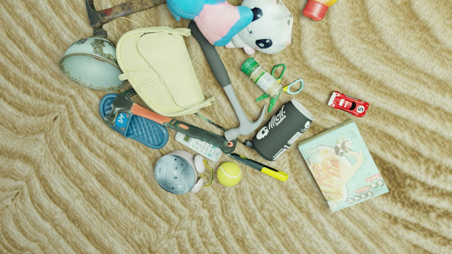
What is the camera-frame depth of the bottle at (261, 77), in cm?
77.1
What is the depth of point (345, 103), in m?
0.747
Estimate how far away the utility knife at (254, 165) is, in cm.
84.9
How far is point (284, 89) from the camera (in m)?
0.786
